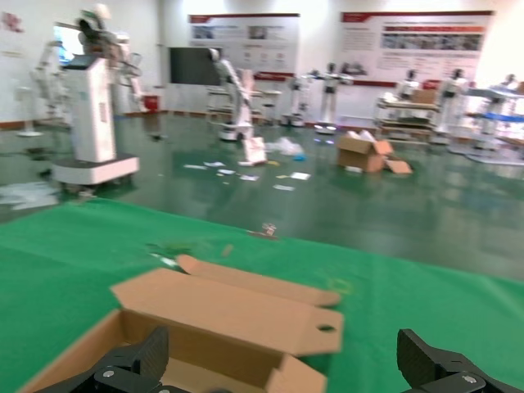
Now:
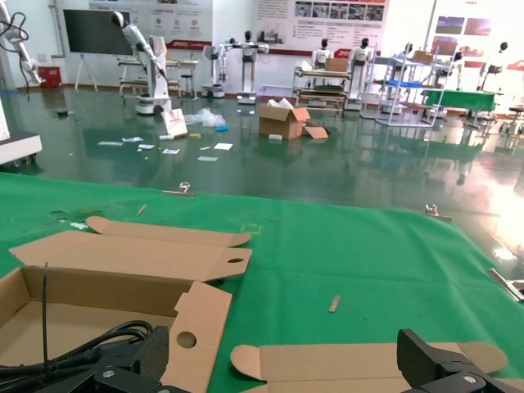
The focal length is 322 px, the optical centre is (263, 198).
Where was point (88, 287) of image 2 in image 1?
[178, 340]
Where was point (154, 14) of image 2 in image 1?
[244, 49]
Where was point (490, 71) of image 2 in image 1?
out of view
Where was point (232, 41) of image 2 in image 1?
[315, 73]
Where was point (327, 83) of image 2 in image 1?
[412, 115]
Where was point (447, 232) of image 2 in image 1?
out of view
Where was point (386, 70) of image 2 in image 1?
[481, 102]
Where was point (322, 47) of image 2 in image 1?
[409, 79]
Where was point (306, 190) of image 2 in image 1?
[385, 228]
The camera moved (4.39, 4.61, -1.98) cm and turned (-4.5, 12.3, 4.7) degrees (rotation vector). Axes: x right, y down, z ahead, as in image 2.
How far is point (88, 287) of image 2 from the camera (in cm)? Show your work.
Match in image 1: (178, 340)
Lens distortion: small
Corrected for the turn = (178, 340) rotated by (4.5, -12.3, -4.7) degrees = (115, 330)
Shift in y = 330 − 287 = 43 px
Pixels from centre = 330 − 198 = 132 px
Depth = (focal length × move down − pixels from centre × move ahead) / shift = (322 × 4.61 − 132 × (-1.98)) / 43 = (1484.42 − (-261.36)) / 43 = 1745.78 / 43 = 40.6 cm
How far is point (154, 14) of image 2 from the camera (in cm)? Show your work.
Match in image 1: (244, 49)
Lens distortion: small
Corrected for the turn = (244, 49) rotated by (4.5, -12.3, -4.7) degrees = (156, 15)
Shift in x = 156 − 154 = 2 px, too small to triangulate
Estimated depth ≈ 533.2 cm
